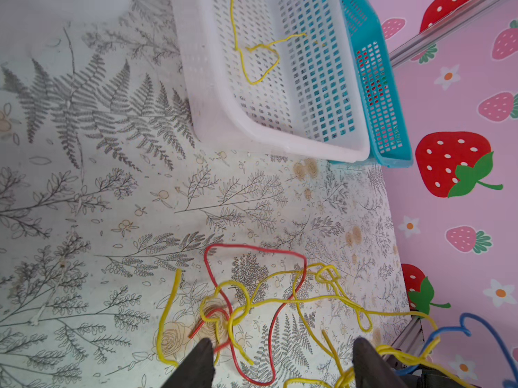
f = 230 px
Q: How would you describe where the white basket seen at column 298, row 114 is, relative to the fingers, on all three gripper axes? Use a full sentence.
A: Relative to the gripper's fingertips, the white basket seen at column 298, row 114 is positioned 0.027 m to the right, 0.058 m up and 0.365 m forward.
